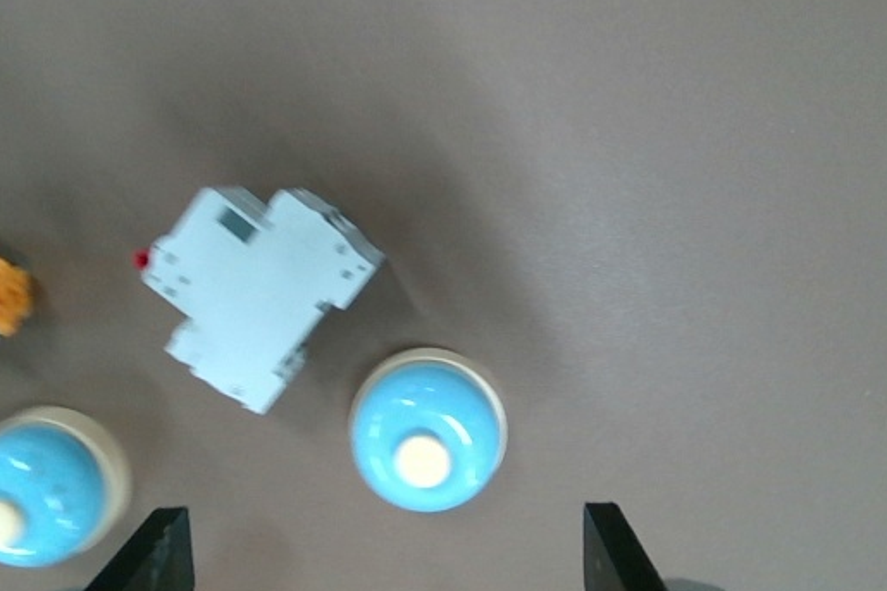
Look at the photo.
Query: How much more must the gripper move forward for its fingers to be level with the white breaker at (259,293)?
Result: around 9 cm
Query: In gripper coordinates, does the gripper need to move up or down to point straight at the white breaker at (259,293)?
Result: up
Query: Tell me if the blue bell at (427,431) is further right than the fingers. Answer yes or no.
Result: yes
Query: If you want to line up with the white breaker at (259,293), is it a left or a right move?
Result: left
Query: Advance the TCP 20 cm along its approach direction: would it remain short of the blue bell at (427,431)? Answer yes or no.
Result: no
